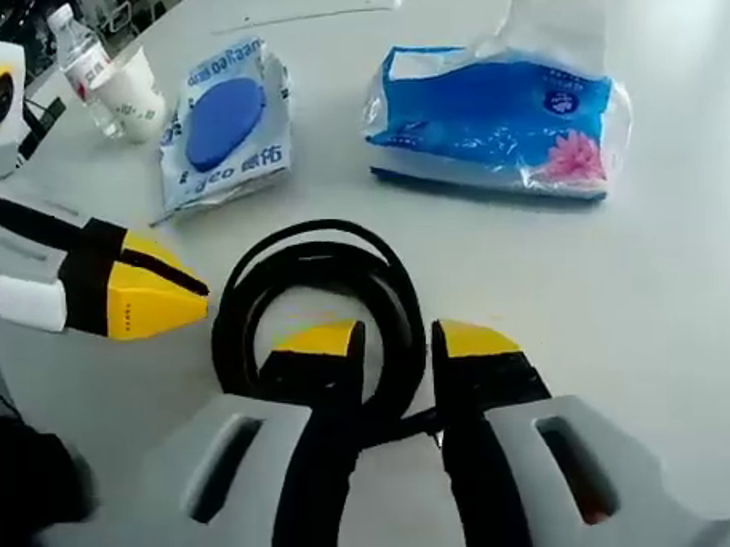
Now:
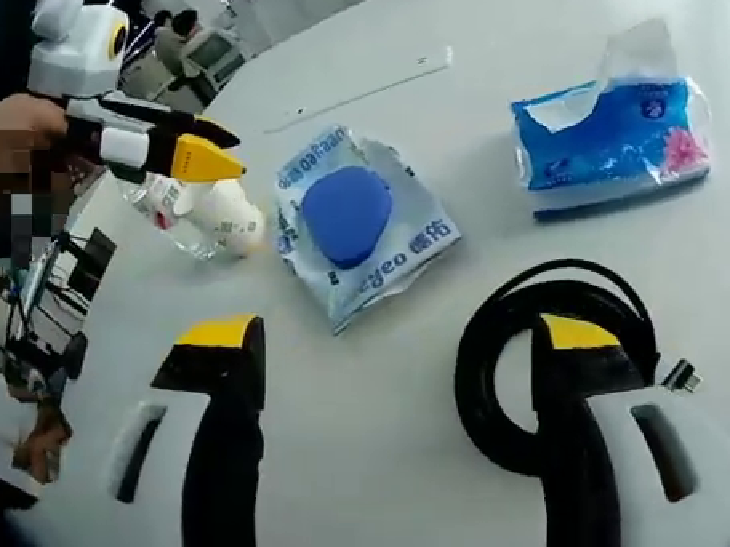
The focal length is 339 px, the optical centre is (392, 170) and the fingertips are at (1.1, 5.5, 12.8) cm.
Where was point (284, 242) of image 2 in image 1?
[168, 135]
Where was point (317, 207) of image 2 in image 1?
[203, 108]
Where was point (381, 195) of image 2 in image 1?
[253, 111]
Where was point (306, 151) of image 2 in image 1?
[221, 55]
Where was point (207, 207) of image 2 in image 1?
[115, 87]
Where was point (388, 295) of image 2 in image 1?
[204, 203]
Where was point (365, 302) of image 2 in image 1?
[183, 203]
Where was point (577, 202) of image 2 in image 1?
[423, 173]
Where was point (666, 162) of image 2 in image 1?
[548, 166]
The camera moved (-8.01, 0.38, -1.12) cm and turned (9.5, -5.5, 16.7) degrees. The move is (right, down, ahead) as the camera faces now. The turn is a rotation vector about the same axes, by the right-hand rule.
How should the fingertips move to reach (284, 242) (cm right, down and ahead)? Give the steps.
Match in image 1: (168, 135)
Lens distortion: too large to triangulate
Depth ≈ 29.3 cm
Right of the camera ≈ -9.8 cm
Down from the camera ≈ 6.6 cm
From the fingertips = (right, down, depth) - fingertips = (-9.8, 6.6, 29.3) - (1.1, 5.5, 12.8) = (-10.9, 1.1, 16.5) cm
Would closing now pinch that exact spot? no
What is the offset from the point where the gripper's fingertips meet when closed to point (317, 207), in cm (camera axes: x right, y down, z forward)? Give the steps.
Match in image 1: (203, 108)
Lens distortion: too large to triangulate
Depth ≈ 29.7 cm
Right of the camera = (x - centre x) · depth / focal length = (317 - 392) · 29.7 / 339 = -6.6 cm
Down from the camera = (y - centre y) · depth / focal length = (207 - 170) · 29.7 / 339 = 3.2 cm
From the fingertips = (right, down, depth) - fingertips = (-6.6, 3.2, 29.7) - (1.1, 5.5, 12.8) = (-7.7, -2.3, 16.9) cm
Would closing now pinch that exact spot? no
